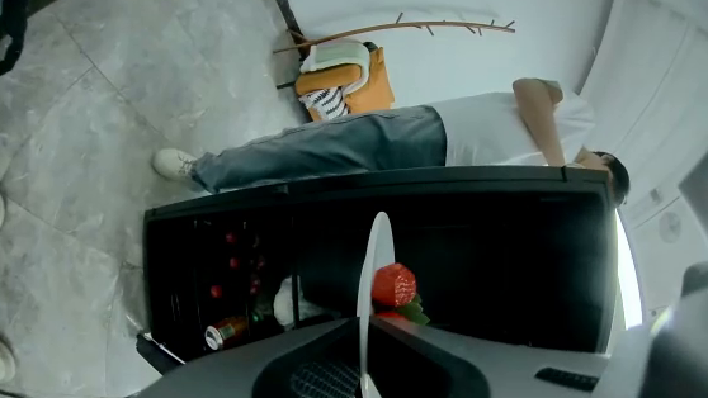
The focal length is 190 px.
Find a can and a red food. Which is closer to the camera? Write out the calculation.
Can: pixel (218, 333), depth ≈ 32.5 cm
Red food: pixel (393, 282), depth ≈ 12.1 cm
Compare the depths: 12.1 < 32.5
Closer: red food
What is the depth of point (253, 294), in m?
0.44
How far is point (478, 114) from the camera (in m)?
0.37
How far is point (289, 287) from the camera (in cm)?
42.8
